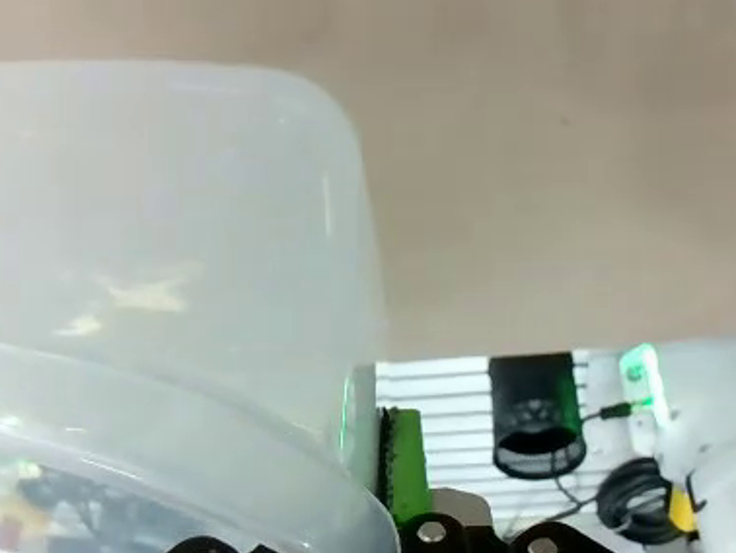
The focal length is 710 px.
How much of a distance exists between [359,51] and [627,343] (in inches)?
9.42

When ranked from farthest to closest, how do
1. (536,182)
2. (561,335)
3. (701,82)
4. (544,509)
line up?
(544,509)
(561,335)
(536,182)
(701,82)

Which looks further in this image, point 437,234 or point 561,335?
point 561,335

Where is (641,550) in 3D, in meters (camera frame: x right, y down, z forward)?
(0.345, 0.342, 0.800)

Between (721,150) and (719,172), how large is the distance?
0.044 feet

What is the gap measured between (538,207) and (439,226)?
0.052 m

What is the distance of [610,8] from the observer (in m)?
0.279

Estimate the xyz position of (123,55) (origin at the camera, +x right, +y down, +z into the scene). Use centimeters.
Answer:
(-11.1, -10.1, 30.0)

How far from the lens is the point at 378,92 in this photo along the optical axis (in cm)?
31.6

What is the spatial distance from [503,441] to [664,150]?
327 millimetres

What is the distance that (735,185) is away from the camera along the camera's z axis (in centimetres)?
33.1

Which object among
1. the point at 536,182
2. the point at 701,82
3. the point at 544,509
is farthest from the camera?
the point at 544,509

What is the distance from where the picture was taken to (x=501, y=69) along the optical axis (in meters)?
0.304

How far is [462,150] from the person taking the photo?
0.334 m

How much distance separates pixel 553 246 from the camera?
36.7 cm

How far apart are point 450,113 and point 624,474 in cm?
55.6

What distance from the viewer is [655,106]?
0.308 meters

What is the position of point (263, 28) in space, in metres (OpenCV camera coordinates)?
(-0.046, -0.110, 0.298)

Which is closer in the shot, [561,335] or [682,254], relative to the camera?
[682,254]

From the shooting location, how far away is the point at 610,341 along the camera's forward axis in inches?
16.22

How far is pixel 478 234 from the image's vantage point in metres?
0.366

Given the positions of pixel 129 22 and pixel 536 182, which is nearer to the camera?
pixel 129 22

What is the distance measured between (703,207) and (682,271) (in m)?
0.044
